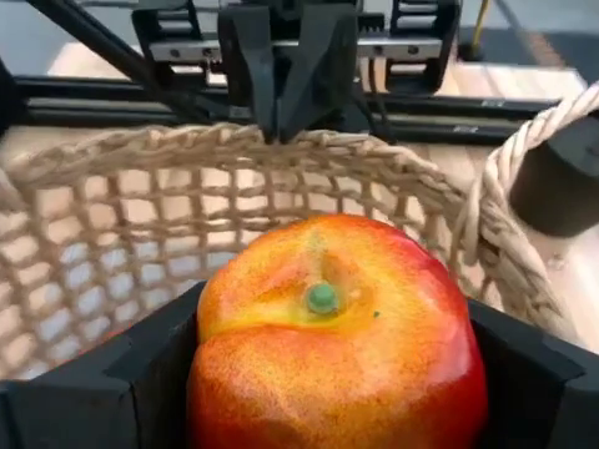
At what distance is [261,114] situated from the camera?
19.3 centimetres

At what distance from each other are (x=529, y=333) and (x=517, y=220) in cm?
41.2

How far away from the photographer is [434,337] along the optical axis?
0.071m

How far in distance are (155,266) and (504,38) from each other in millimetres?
2779

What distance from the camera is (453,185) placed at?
191 millimetres

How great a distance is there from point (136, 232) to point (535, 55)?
8.919 ft

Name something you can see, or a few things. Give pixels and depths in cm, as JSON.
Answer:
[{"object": "red-orange apple", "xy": [335, 337], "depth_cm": 7.1}]

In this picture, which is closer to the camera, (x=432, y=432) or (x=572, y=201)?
(x=432, y=432)

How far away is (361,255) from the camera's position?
8.2 centimetres

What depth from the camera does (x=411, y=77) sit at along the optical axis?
261 millimetres

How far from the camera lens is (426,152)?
0.493m

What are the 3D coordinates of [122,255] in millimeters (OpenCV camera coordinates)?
(-122, 21, 273)

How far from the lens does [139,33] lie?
23.3 cm

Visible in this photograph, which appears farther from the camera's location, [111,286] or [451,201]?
[111,286]

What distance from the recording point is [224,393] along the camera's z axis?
68 millimetres

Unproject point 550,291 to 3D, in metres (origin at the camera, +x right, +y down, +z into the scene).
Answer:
(0.088, 0.023, 0.144)

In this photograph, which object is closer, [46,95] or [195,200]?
[195,200]

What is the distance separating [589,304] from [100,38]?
20.95 inches
